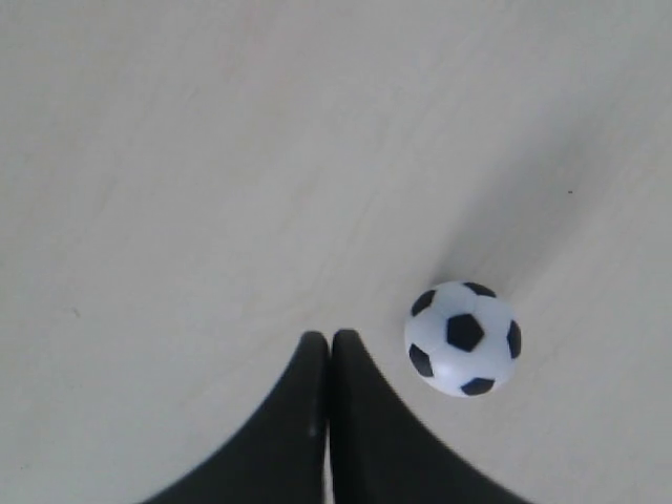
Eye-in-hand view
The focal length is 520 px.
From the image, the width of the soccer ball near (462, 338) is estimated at 33 millimeters.
